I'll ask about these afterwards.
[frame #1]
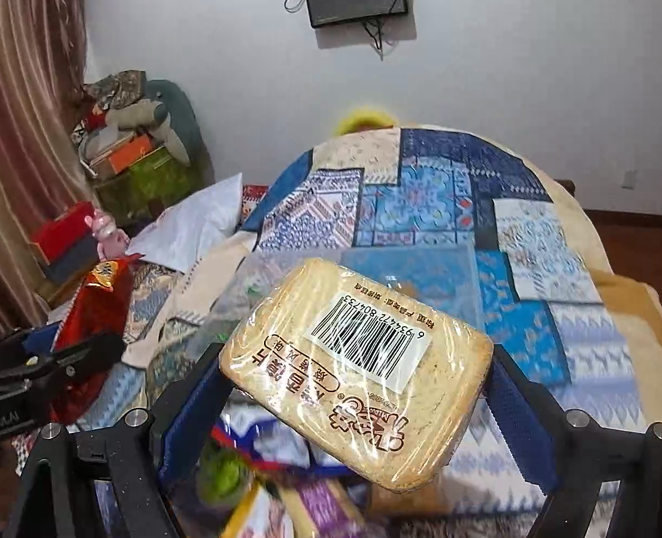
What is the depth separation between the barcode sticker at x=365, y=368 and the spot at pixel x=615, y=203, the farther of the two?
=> Approx. 108.9 centimetres.
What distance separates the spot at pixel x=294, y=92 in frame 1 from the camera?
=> Approx. 137.3 centimetres.
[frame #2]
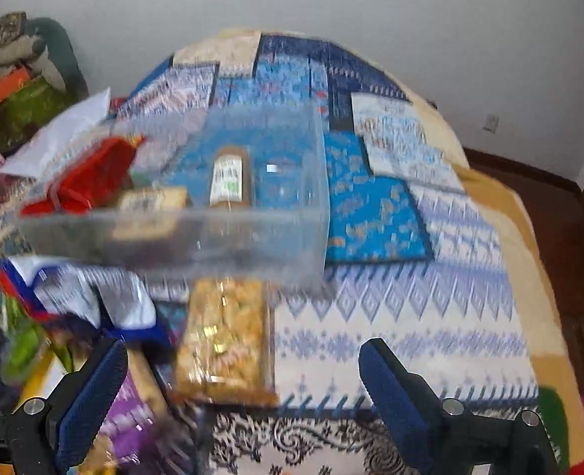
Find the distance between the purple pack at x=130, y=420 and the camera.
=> Approx. 11.2 centimetres.
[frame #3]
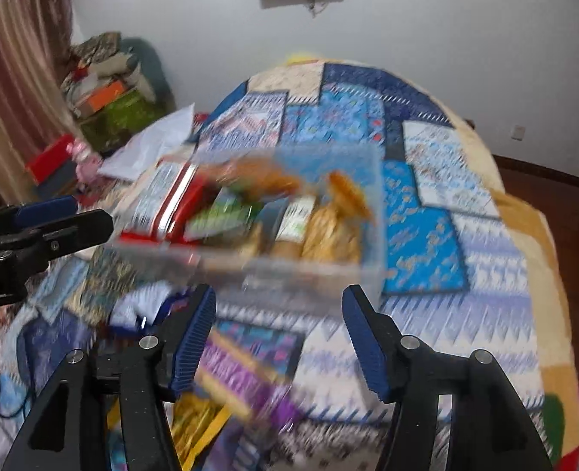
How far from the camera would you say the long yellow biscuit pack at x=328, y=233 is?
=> Approx. 21.1 centimetres.
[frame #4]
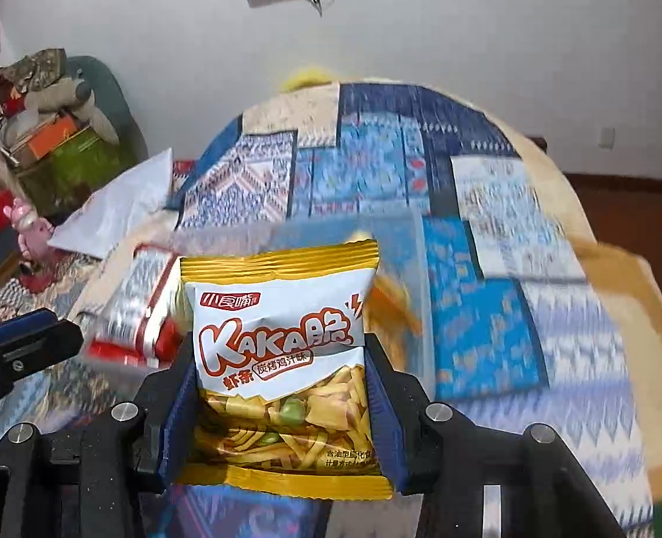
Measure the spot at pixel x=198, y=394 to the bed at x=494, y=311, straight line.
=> Approx. 24.9 centimetres.
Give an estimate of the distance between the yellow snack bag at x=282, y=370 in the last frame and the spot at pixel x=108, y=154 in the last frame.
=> Approx. 173.3 centimetres.
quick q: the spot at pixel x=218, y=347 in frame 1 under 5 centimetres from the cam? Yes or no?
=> No.
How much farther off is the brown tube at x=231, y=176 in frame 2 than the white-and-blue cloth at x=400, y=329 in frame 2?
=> Approx. 5.8 centimetres.
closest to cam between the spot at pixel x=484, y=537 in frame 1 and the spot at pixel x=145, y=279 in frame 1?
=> The spot at pixel x=484, y=537 in frame 1.
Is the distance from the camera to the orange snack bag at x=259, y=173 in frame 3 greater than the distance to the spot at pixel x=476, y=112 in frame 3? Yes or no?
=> No.
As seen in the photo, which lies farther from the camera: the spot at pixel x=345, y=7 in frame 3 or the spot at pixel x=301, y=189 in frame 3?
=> The spot at pixel x=345, y=7 in frame 3.
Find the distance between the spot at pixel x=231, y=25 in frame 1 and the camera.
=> Approx. 121.2 centimetres.
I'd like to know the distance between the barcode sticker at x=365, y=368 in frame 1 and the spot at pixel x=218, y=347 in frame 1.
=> Approx. 4.9 centimetres.
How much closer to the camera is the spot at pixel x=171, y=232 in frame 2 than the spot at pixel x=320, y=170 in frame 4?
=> 33.3 centimetres.
